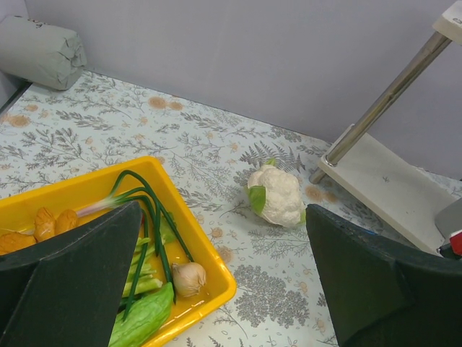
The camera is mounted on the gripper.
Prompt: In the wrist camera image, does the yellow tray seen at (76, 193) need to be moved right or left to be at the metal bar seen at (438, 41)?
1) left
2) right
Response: 2)

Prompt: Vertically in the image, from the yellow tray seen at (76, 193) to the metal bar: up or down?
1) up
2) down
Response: 1)

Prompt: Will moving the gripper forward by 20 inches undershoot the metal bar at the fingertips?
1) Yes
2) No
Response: 2)

